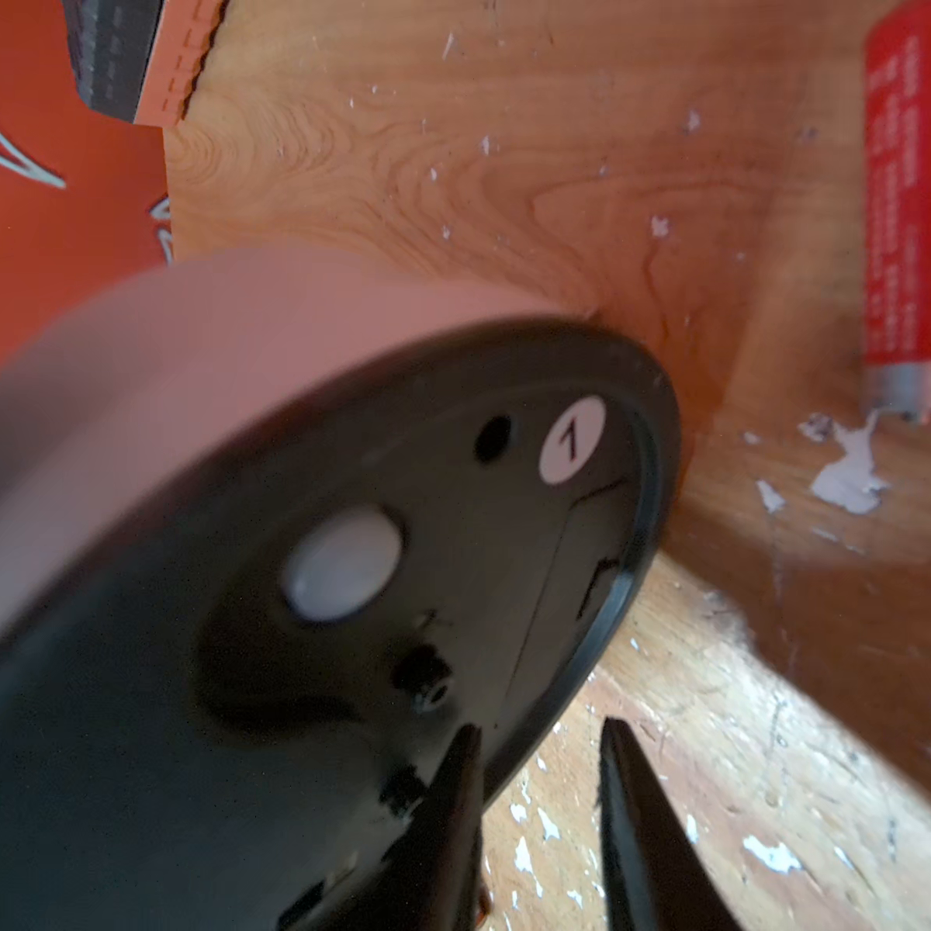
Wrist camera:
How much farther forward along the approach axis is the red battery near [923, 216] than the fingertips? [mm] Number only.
10
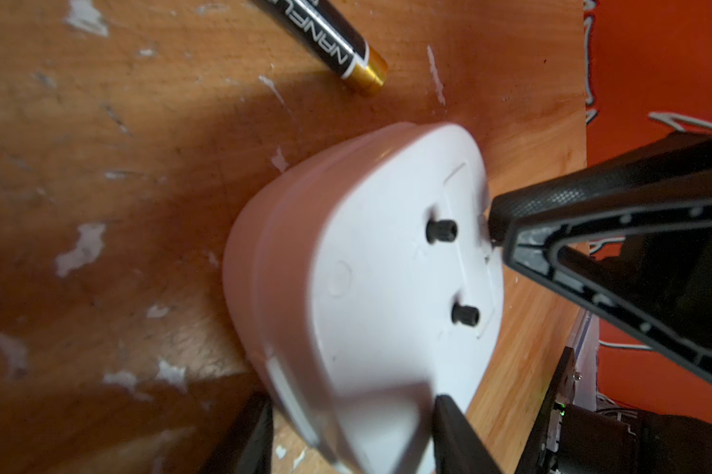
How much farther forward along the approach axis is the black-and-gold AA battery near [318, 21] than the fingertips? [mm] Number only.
45
